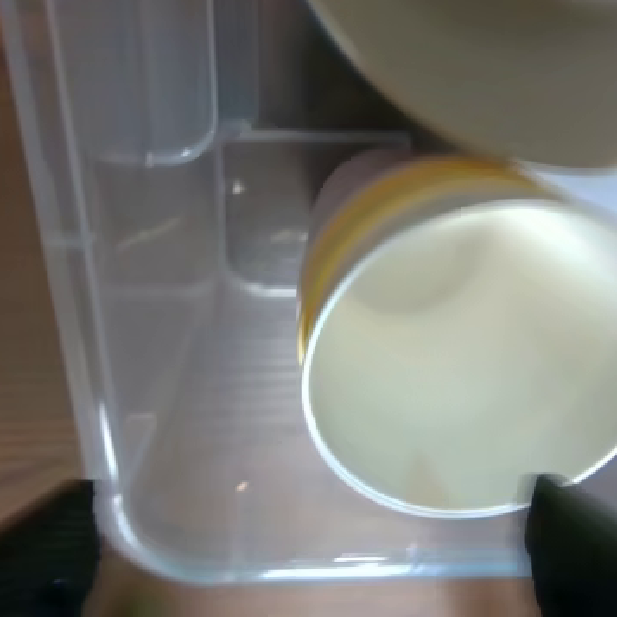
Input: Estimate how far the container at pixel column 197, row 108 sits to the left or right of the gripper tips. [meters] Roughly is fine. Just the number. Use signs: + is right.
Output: -0.04
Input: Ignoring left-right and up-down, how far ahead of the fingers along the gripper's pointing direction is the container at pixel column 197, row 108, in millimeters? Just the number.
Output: 159
